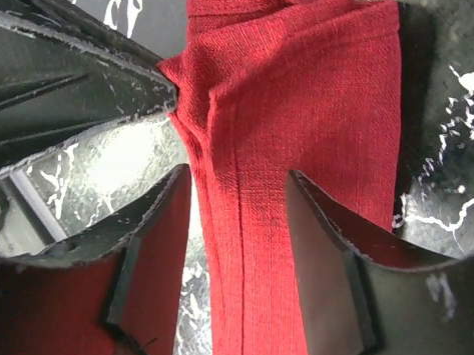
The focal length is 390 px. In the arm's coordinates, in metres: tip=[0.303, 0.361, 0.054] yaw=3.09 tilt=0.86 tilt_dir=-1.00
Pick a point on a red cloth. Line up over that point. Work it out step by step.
Red cloth: at (287, 79)
Going straight down, the gripper lands at: (233, 177)
Error right in the picture: about 0.019 m
Error up in the picture: about 0.037 m
Picture right, in the arm's axes = (cos(yaw), sin(yaw)) = (cos(3.09), sin(3.09)) = (-0.999, 0.052)
Picture up, in the arm's axes = (-sin(yaw), cos(yaw)) = (-0.052, -0.999)
Move = error right * picture right + error up * picture up = 0.019 * (-0.999, 0.052) + 0.037 * (-0.052, -0.999) = (-0.021, -0.036) m
New position = tip + move = (0.303, 0.361) + (-0.021, -0.036) = (0.282, 0.325) m
Length of the move = sqrt((-0.021)^2 + (-0.036)^2) = 0.042 m
Already lined up (within 0.02 m)? 0.042 >= 0.02, so no
